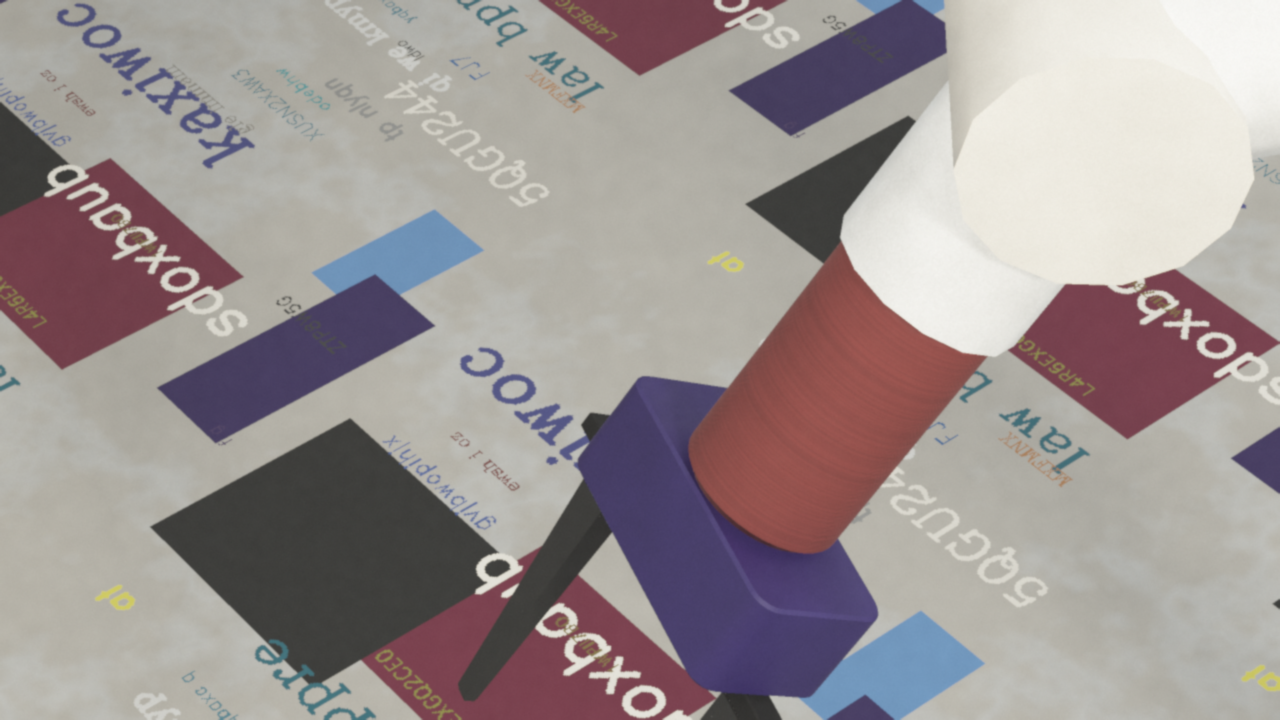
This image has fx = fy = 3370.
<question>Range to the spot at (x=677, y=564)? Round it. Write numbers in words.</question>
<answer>eighty-seven centimetres</answer>
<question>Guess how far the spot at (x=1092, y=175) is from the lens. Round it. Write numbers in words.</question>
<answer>seventy-nine centimetres</answer>
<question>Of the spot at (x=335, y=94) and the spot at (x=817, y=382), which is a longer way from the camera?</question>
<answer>the spot at (x=335, y=94)</answer>
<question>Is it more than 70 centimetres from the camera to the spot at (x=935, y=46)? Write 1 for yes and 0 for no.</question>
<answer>1</answer>
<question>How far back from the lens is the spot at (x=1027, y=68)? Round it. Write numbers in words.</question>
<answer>seventy-seven centimetres</answer>
